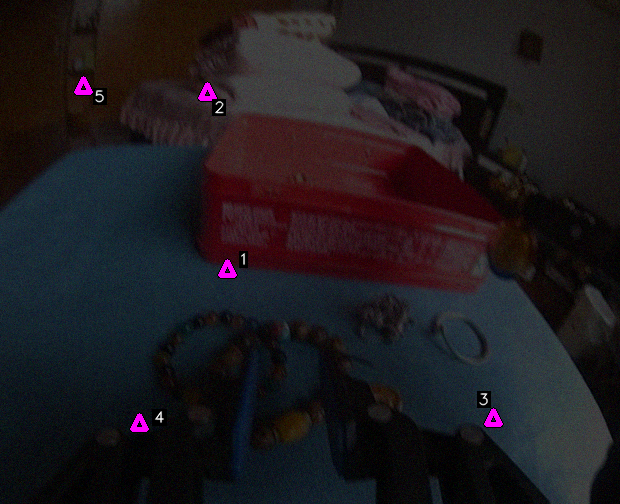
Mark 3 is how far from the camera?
around 14.4 cm
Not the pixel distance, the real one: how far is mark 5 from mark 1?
around 353.5 cm
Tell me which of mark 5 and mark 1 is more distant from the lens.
mark 5
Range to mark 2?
around 110.5 cm
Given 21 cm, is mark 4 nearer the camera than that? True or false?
true
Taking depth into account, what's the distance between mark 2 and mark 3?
around 134.1 cm
